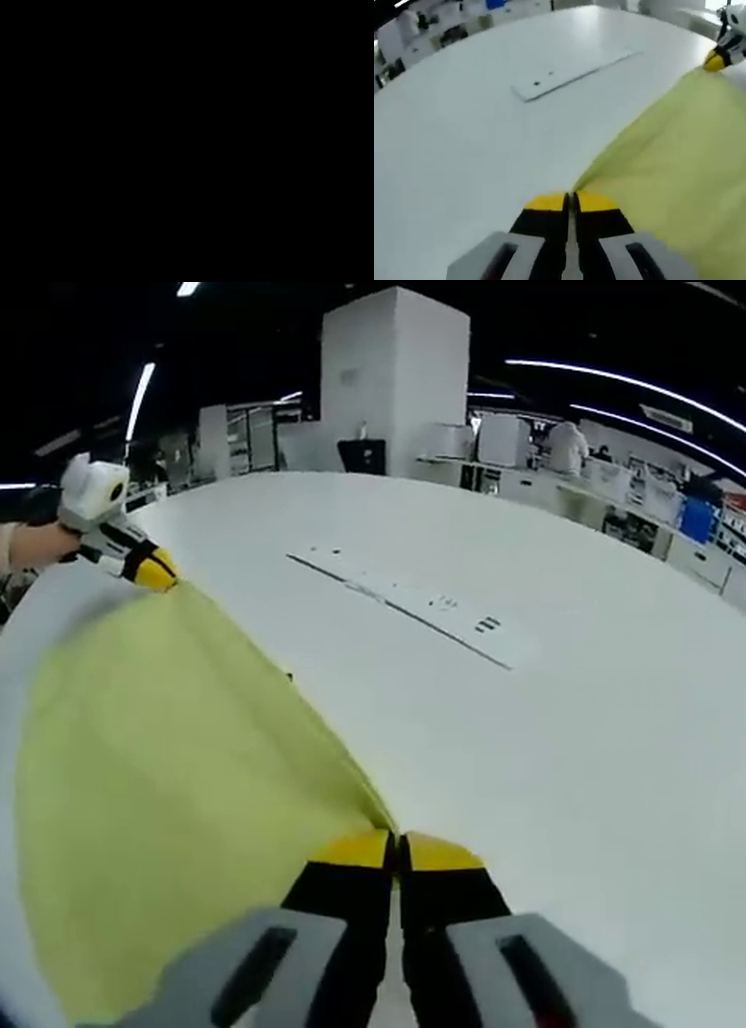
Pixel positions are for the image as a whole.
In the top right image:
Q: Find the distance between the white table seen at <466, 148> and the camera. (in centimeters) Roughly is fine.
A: 18 centimeters
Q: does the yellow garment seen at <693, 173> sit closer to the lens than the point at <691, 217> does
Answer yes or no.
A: no
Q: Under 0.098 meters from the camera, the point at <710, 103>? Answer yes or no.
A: no
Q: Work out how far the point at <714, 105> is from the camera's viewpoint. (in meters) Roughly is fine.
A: 0.17 meters
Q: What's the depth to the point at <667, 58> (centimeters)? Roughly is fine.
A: 28 centimeters
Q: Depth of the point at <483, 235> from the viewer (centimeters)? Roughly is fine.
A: 12 centimeters
